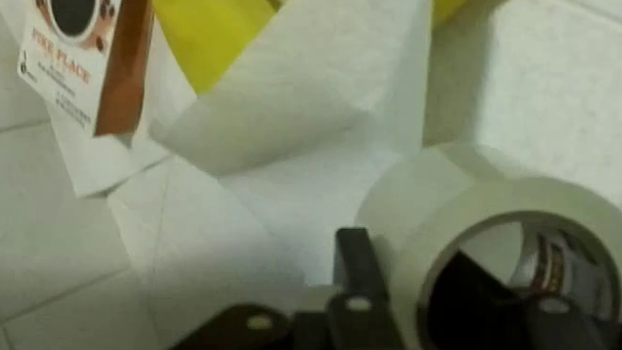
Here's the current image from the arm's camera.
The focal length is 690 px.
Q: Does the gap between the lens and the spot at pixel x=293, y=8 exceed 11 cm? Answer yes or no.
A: yes
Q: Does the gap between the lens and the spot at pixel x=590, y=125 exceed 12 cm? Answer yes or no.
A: yes
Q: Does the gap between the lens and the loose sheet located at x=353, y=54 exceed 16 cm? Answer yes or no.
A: yes
